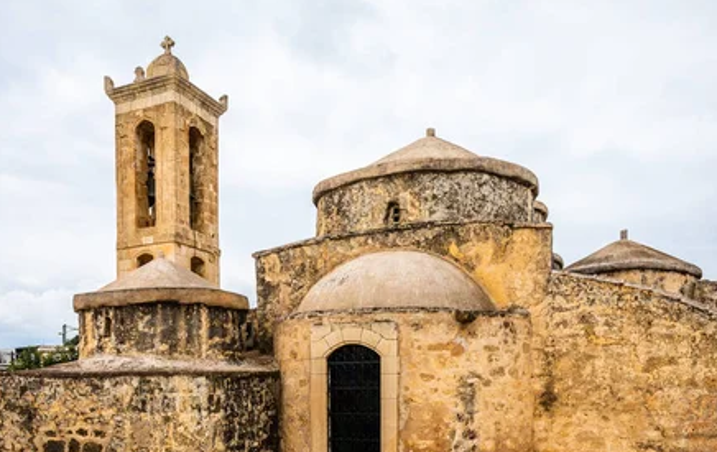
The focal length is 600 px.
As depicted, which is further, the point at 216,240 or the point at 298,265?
the point at 216,240

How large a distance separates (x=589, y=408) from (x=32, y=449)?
6.91 m

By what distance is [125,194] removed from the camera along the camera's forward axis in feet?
48.3

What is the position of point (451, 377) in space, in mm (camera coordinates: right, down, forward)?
(1117, 1820, 7142)

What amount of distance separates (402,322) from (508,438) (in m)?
2.03

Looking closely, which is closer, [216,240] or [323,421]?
[323,421]

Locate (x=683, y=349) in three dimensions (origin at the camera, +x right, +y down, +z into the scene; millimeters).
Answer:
(4141, 1573, 7538)

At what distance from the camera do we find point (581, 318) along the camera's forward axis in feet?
26.1

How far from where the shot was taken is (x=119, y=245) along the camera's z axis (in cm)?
1476

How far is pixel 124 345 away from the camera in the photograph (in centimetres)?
777

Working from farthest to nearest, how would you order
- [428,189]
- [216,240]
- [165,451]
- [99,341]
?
[216,240] → [428,189] → [99,341] → [165,451]

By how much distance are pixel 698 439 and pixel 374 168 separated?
5.98m

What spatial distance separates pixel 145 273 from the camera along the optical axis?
832 centimetres

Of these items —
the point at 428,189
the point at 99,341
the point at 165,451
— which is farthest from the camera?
the point at 428,189

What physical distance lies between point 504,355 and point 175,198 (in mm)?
9418

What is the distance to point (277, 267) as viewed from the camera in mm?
9451

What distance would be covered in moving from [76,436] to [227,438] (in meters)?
1.70

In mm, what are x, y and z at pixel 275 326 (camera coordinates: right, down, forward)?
(-1155, 1401, 8357)

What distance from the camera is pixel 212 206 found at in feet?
51.4

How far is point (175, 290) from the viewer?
25.1 feet

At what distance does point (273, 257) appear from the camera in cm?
953

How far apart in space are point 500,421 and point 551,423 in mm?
994
